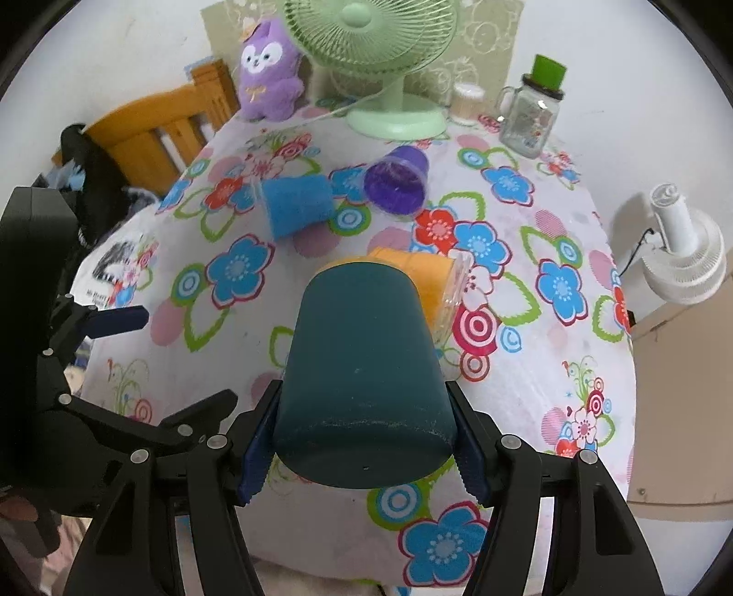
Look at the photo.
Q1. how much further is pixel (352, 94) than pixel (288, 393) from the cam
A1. 12.6 in

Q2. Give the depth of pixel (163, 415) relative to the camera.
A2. 9.0 in

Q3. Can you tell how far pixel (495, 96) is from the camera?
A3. 15.4 in

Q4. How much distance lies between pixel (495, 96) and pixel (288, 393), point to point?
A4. 24.3 in

